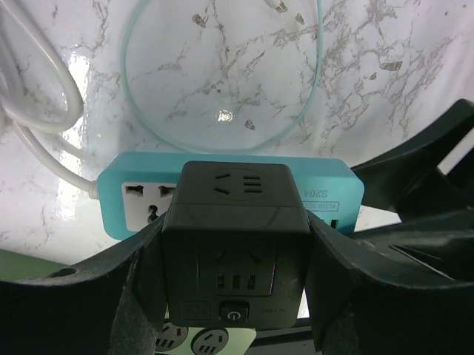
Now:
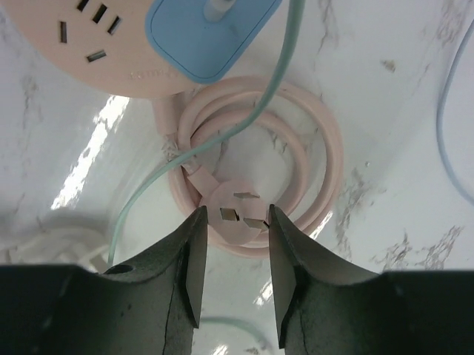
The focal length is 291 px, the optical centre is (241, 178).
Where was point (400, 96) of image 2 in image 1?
out of view
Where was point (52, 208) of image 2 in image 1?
out of view
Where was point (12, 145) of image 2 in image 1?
out of view
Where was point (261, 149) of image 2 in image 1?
out of view
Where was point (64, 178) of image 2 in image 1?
out of view
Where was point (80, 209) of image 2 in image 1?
out of view
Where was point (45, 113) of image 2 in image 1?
out of view
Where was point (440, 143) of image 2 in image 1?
out of view
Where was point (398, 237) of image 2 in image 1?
out of view
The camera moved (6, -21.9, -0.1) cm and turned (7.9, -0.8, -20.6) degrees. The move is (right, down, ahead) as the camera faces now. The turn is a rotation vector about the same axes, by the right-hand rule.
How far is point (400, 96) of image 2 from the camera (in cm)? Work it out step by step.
In image 1: out of view, so can't triangulate
Depth ~ 18.2 cm
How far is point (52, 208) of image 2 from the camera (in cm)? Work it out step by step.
In image 1: out of view, so can't triangulate
Depth ~ 16.1 cm
